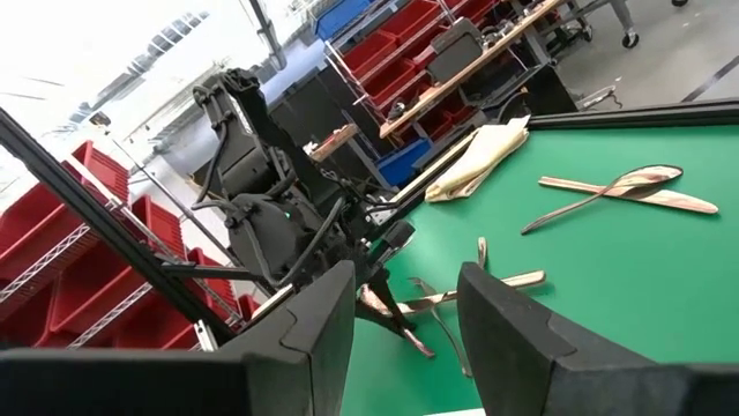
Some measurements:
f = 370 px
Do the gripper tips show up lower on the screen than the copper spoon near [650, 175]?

yes

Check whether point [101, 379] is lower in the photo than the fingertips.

yes

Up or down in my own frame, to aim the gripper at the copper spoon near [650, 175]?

down

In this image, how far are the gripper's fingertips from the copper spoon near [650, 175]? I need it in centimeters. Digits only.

36.6

